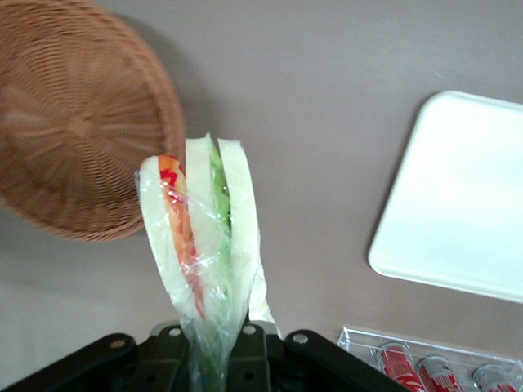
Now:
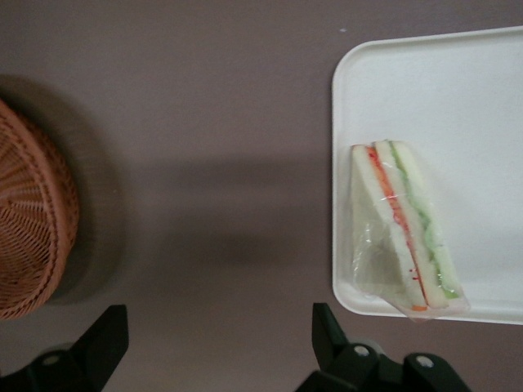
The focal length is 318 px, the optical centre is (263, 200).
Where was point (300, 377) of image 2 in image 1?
[318, 313]
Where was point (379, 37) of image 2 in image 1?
[460, 89]
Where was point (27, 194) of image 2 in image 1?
[125, 134]
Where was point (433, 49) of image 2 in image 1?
[490, 108]
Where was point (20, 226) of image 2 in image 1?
[109, 160]
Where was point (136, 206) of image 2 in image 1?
hidden
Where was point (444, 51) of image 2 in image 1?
[497, 111]
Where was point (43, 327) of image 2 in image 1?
[97, 251]
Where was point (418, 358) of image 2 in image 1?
on the gripper
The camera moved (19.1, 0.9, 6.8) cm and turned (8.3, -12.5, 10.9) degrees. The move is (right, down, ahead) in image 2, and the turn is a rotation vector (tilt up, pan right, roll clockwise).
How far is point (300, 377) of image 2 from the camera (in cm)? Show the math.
In image 1: (318, 313)
Lens distortion: small
Corrected for the turn = (318, 313) rotated by (-8.3, 12.5, -10.9) degrees = (429, 357)
Shift in x = 429 - 300 = 129 px
Pixels from centre = 429 - 263 = 166 px
Depth = (focal length · move right - pixels from centre · move ahead) / shift = (318 · 19.1 - 166 · 6.8) / 129 = (6073.8 - 1128.8) / 129 = 4945 / 129 = 38.3 cm
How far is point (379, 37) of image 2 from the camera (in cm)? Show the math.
In image 1: (460, 89)
Lens distortion: small
Corrected for the turn = (460, 89) rotated by (-8.3, 12.5, -10.9) degrees = (533, 79)
Shift in x = 533 - 379 = 154 px
Pixels from centre = 533 - 263 = 270 px
Depth = (focal length · move right - pixels from centre · move ahead) / shift = (318 · 19.1 - 270 · 6.8) / 154 = (6073.8 - 1836) / 154 = 4237.8 / 154 = 27.5 cm
